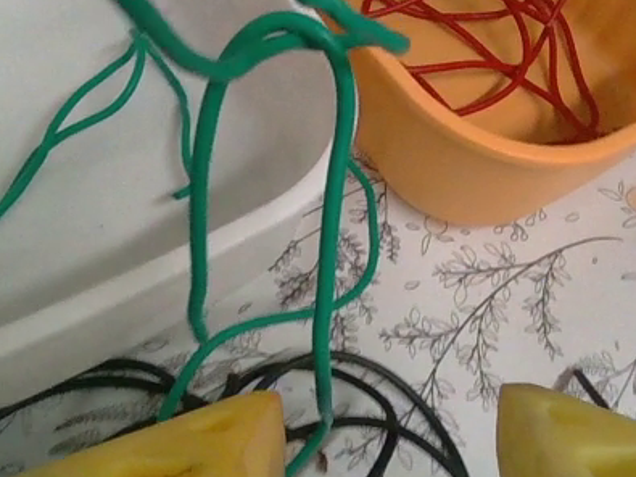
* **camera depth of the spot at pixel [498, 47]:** 11 in
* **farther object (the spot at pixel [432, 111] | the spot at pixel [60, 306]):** The spot at pixel [432, 111]
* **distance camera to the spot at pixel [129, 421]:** 7 in
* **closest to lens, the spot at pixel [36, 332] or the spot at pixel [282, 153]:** The spot at pixel [36, 332]
